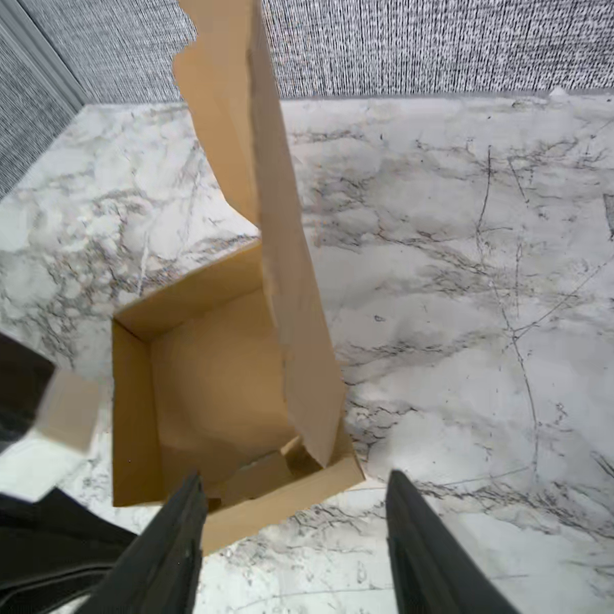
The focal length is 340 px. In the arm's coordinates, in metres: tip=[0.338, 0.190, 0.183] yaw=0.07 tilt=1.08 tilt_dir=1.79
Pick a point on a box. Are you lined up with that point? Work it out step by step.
Box: pixel (227, 376)
Spot straight below the gripper: (361, 520)
Offset right in the image ≈ -0.106 m
Offset up in the image ≈ 0.104 m
Image right, in the arm's axes = (cos(yaw), sin(yaw)) = (cos(0.07), sin(0.07)) = (0.998, 0.070)
Image up, in the arm's axes = (-sin(yaw), cos(yaw)) = (-0.070, 0.998)
Move = offset right × image right + offset up × image up = -0.106 × (0.998, 0.070) + 0.104 × (-0.070, 0.998) = (-0.113, 0.096) m
Goal = tip + move = (0.338, 0.190) + (-0.113, 0.096) = (0.225, 0.286) m
Distance to move = √((-0.113)² + 0.096²) = 0.148 m
Lined up (within 0.02 m)? 0.148 ≥ 0.02, so no
